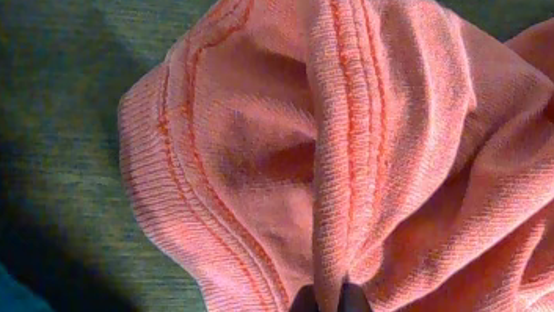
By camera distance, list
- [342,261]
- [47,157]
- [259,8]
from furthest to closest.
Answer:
[47,157], [259,8], [342,261]

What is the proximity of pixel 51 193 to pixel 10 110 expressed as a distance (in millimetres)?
23

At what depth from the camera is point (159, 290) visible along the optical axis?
14.1cm

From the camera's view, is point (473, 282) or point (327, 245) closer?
point (327, 245)

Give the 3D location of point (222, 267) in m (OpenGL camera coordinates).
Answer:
(-0.012, -0.025, -0.118)

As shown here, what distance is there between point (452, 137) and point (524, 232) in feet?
0.101

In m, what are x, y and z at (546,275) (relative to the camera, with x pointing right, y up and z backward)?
(0.062, -0.028, -0.112)

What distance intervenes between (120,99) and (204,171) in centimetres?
3.6

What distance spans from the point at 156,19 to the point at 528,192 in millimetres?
96

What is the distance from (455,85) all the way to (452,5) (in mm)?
35

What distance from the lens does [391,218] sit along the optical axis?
10.4 cm

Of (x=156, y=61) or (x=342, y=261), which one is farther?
(x=156, y=61)

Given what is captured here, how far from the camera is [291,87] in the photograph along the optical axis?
0.109m

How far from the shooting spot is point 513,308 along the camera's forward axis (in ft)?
0.370

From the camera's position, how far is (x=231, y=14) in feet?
0.374

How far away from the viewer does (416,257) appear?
0.364 ft

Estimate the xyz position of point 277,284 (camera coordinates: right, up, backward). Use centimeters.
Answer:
(0.0, -2.8, -11.4)

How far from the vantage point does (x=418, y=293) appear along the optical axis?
111mm

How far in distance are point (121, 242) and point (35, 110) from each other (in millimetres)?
39

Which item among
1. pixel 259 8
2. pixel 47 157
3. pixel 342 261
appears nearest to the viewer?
pixel 342 261

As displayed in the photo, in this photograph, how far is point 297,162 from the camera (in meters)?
0.111

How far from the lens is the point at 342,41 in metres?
0.098

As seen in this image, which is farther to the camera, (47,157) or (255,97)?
(47,157)
